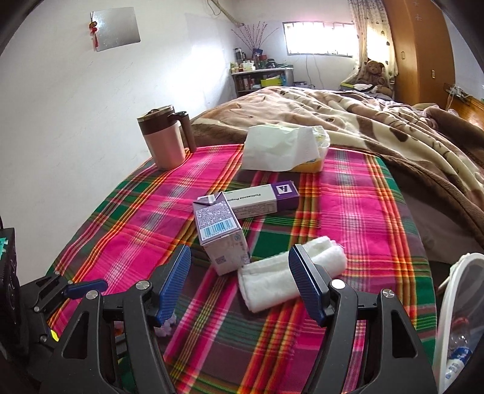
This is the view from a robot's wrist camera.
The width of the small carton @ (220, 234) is 4 cm.
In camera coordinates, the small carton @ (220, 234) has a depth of 15 cm.
